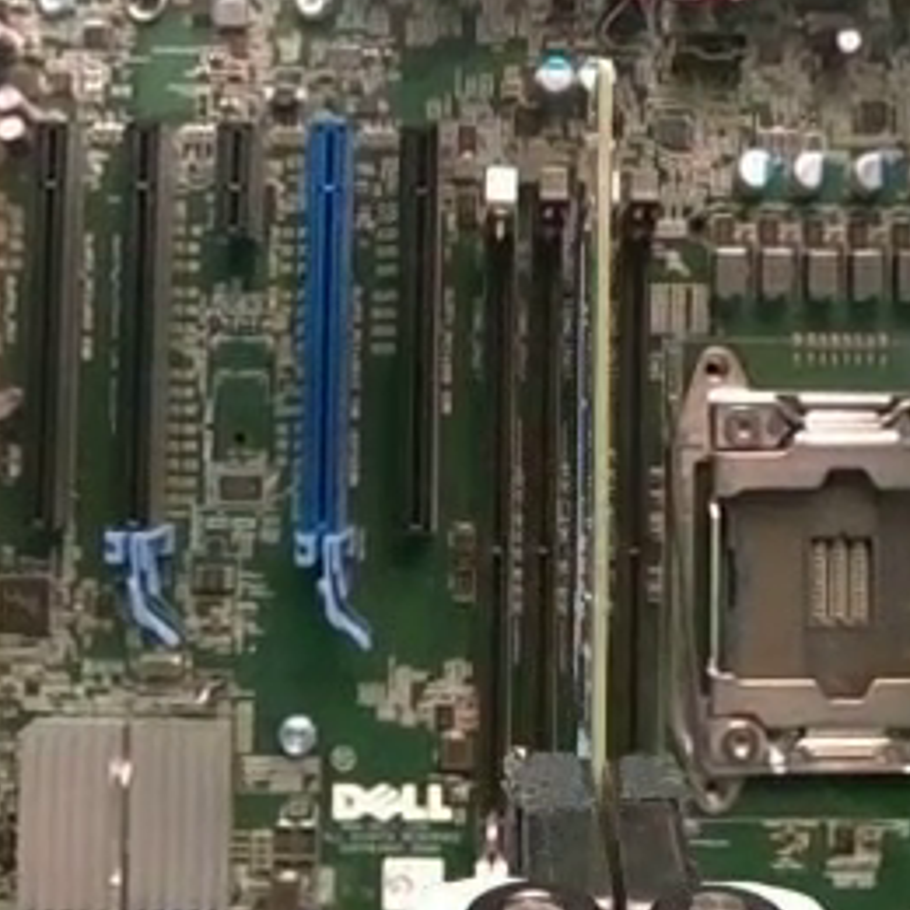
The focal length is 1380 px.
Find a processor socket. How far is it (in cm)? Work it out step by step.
Position in the image: (834, 600)
Endpoints: (840, 393), (840, 771)
Size in the image = 771 - 393 = 378 px
Real size ≈ 8.4 cm
Distance = focal length * real size / size in the image = 1380 * 8.4 / 378 = 30.7 cm
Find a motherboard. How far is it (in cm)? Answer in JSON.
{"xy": [407, 372], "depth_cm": 30.7}
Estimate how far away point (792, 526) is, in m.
0.311
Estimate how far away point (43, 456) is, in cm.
30.2
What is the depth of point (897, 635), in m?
0.310
